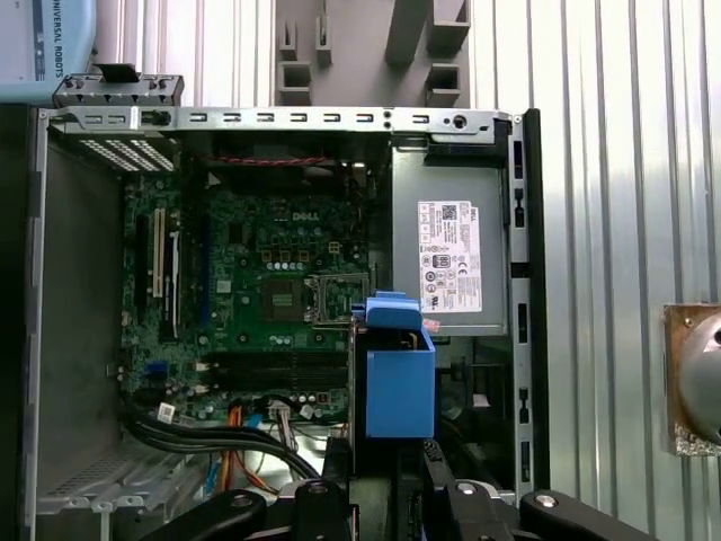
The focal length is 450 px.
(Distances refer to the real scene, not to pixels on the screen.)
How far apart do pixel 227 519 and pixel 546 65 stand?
0.532m

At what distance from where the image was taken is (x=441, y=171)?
313 mm

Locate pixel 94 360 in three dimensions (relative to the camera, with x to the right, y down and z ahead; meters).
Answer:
(-0.236, 0.075, 0.390)

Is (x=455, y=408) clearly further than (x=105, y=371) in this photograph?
Yes

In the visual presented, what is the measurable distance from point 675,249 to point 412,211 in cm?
34.7

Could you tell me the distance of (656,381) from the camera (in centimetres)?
47.0

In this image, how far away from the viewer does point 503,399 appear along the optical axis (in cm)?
30.3

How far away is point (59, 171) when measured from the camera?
335mm

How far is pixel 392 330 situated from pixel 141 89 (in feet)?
1.008

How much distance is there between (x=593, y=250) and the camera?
0.474 metres

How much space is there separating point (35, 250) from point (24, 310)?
0.128 feet

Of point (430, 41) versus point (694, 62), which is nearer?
point (430, 41)

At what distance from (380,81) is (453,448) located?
37.3 centimetres

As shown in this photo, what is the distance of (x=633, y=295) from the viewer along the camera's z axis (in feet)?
1.552

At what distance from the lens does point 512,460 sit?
0.301 metres

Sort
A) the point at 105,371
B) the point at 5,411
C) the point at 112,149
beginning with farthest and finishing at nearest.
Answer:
the point at 105,371 > the point at 112,149 > the point at 5,411

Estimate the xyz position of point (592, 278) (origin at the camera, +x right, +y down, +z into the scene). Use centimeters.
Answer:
(24.7, 0.4, 47.3)

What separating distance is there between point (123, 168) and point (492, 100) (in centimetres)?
38.4

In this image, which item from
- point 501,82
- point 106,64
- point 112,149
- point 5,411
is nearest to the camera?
point 5,411

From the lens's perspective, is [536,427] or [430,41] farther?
[430,41]

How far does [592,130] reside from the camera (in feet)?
1.576

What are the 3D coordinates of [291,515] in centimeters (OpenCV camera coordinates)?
(-1.6, 5.7, 10.5)

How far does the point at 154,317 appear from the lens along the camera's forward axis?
43.5cm
